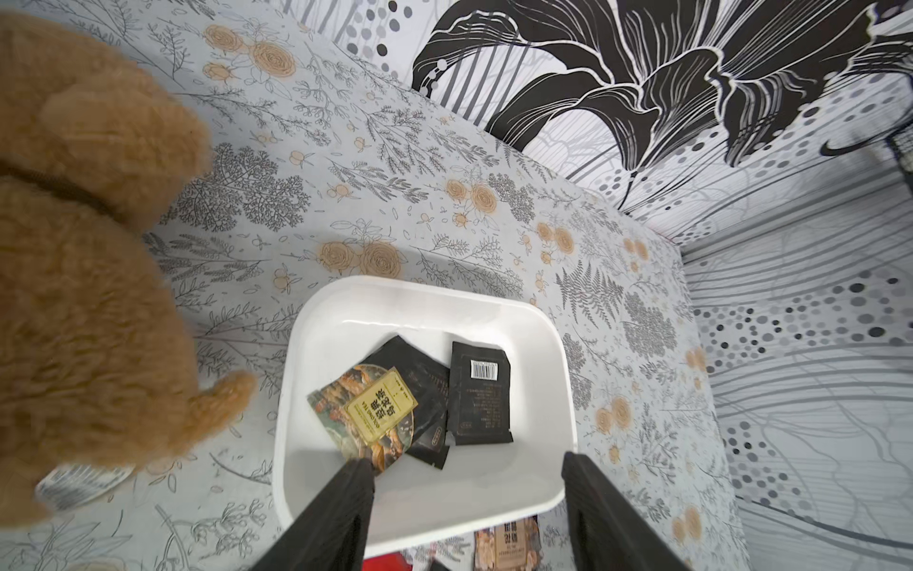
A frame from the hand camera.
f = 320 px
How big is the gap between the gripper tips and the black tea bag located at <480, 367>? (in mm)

230 mm

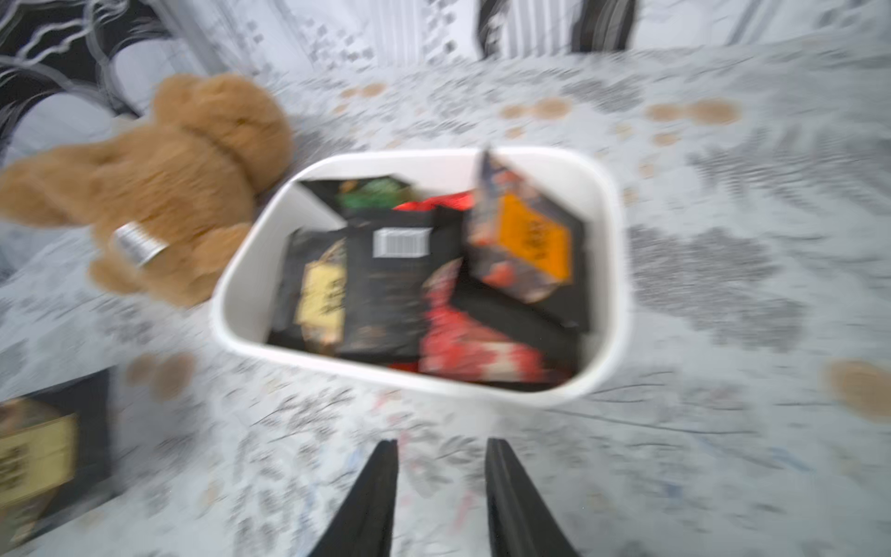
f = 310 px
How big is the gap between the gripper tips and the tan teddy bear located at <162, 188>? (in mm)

264 mm

